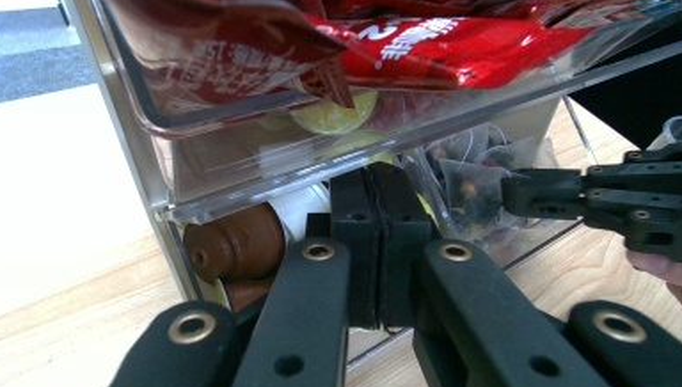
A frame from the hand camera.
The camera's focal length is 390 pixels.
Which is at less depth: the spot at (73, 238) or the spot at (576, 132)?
The spot at (73, 238)
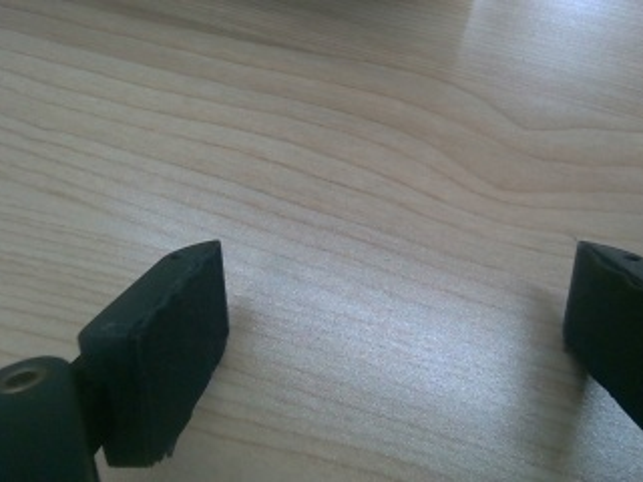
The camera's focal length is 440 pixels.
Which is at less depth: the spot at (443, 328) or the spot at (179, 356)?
The spot at (179, 356)
